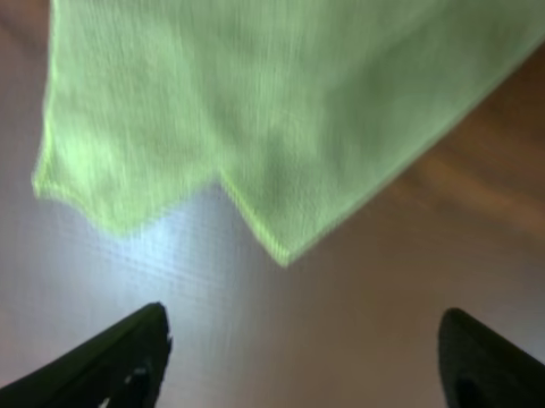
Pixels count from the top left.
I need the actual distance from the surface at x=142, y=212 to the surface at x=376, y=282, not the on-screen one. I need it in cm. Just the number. 12.7
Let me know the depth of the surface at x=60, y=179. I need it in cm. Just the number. 18.6
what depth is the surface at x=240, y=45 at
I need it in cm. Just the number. 15.8
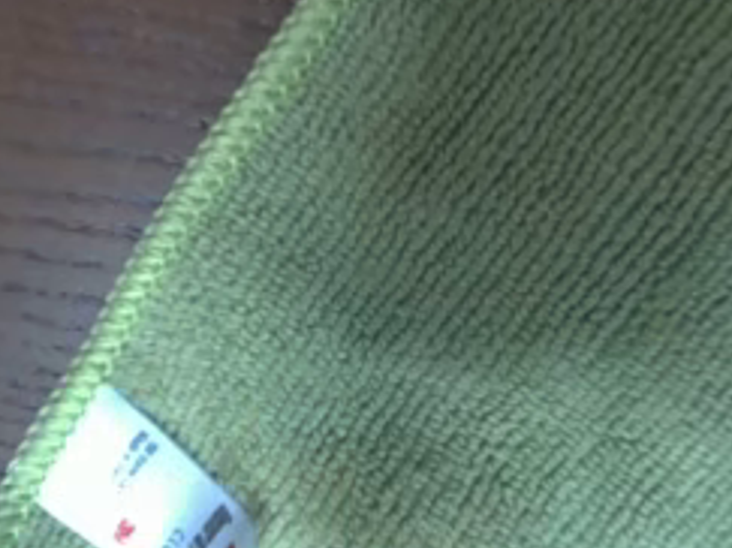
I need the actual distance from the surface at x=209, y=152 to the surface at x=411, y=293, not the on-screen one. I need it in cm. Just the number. 3.0
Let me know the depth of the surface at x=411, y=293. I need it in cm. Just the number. 11.6
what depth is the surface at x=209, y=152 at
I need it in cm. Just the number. 11.7
